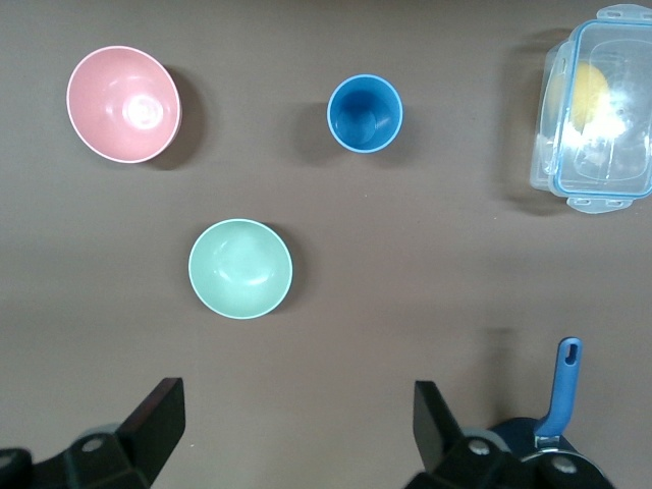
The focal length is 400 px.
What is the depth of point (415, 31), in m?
0.511
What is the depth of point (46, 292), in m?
0.567
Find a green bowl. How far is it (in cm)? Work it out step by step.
Pixel: (240, 262)
Edge pixels: (188, 268), (291, 268)
Apparent size = 291 − 188 = 103 px
Actual size ≈ 13.4 cm
Depth = focal length × actual size / apparent size = 400 × 13.4 / 103 = 52.0 cm
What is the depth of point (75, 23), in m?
0.501
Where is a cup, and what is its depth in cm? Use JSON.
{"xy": [365, 107], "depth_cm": 51.7}
